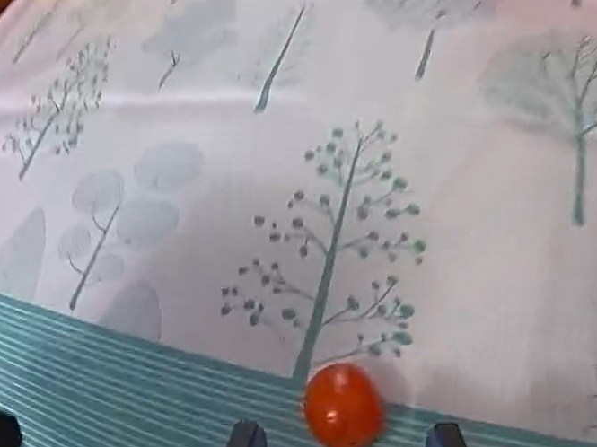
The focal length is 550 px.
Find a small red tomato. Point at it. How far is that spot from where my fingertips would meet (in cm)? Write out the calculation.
Where the fingertips would meet: pixel (349, 445), depth ≈ 12.9 cm
Small red tomato: pixel (340, 399), depth ≈ 17.9 cm
Forward = object depth - fingertip depth = 17.9 - 12.9 = 5.0 cm
Right of the fingertips ≈ -0.3 cm
Down from the fingertips ≈ -0.2 cm
Straight-line distance = sqrt(forward^2 + right^2 + down^2) = sqrt(5.0^2 + (-0.3)^2 + (-0.2)^2) = 5.0 cm
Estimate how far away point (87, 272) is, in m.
0.257
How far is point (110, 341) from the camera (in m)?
0.237
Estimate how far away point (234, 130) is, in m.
0.274
